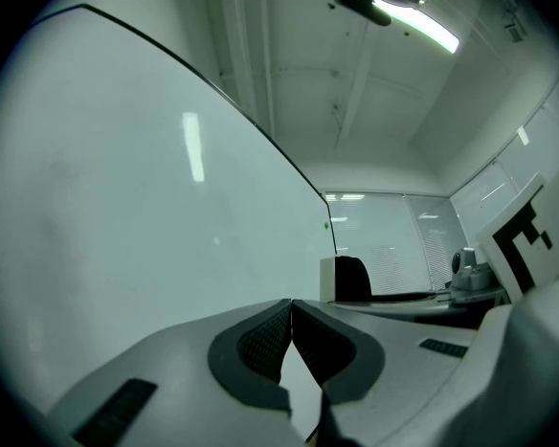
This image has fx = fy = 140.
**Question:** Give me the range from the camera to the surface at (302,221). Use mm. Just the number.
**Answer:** 443

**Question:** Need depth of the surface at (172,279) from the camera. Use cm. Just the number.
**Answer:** 13.5

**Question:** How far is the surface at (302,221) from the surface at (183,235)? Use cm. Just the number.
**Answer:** 34.2

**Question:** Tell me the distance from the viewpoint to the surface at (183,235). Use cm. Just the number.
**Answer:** 15.9

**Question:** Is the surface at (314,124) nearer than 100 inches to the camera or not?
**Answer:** Yes

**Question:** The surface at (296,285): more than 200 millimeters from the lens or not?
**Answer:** Yes

